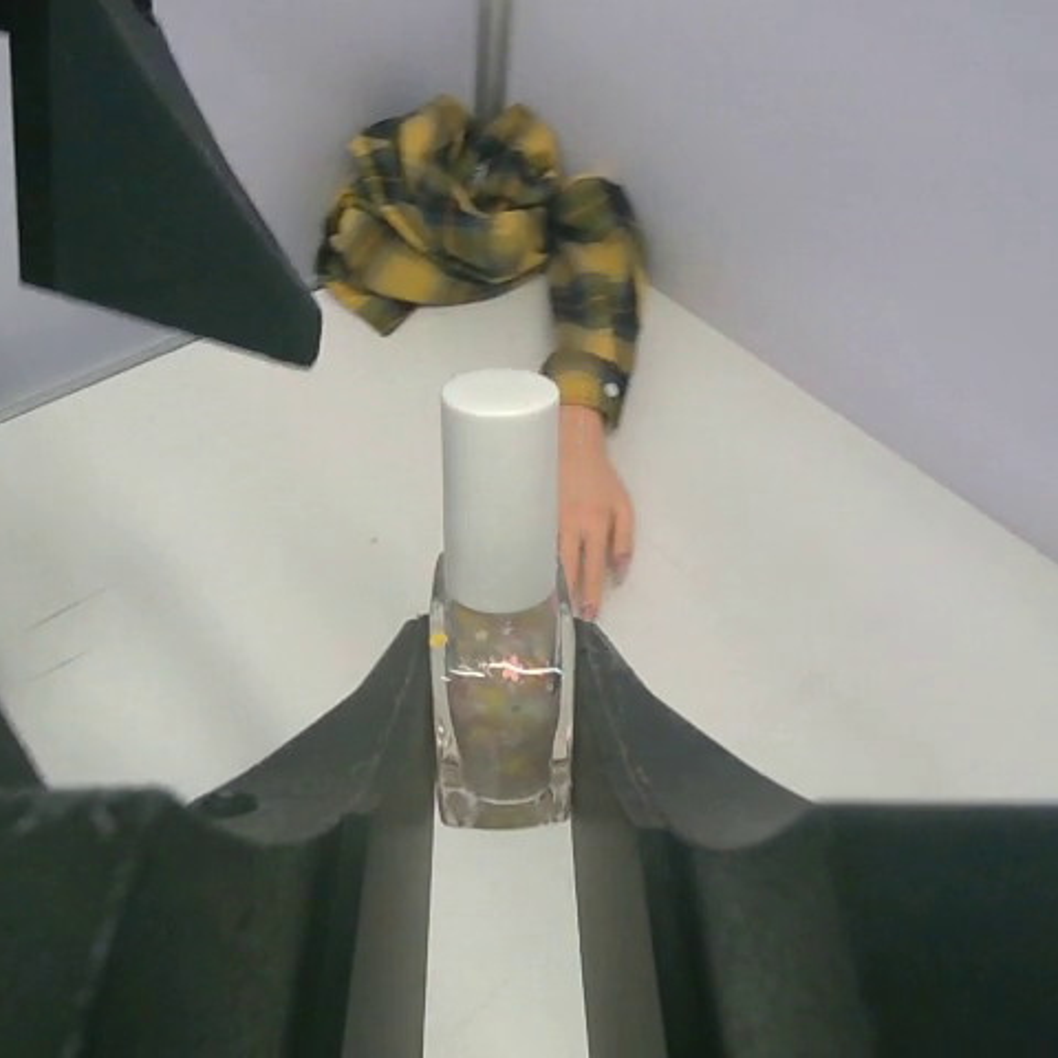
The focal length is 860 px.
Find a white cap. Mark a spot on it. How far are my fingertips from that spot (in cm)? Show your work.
Where the fingertips would meet: pixel (506, 641), depth ≈ 14.9 cm
White cap: pixel (499, 413), depth ≈ 10.8 cm
Forward = object depth - fingertip depth = 10.8 - 14.9 = -4.1 cm
Right of the fingertips ≈ 0.0 cm
Down from the fingertips ≈ -3.3 cm
Distance = √(forward² + right² + down²) = √((-4.1)² + 0.0² + (-3.3)²) = 5.3 cm
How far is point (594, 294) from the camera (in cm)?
79.9
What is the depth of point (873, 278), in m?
0.71
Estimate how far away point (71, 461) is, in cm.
69.2
